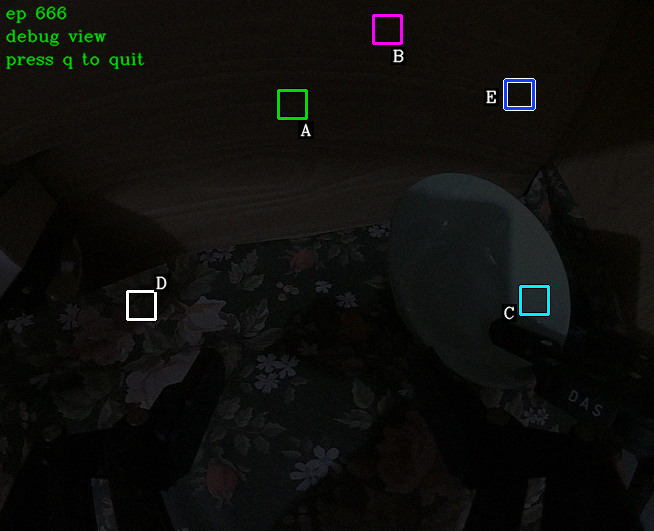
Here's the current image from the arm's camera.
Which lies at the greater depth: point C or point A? point C
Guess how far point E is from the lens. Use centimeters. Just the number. 19.5
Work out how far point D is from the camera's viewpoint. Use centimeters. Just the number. 16.6
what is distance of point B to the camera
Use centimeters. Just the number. 13.9
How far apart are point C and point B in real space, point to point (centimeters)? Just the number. 20.4
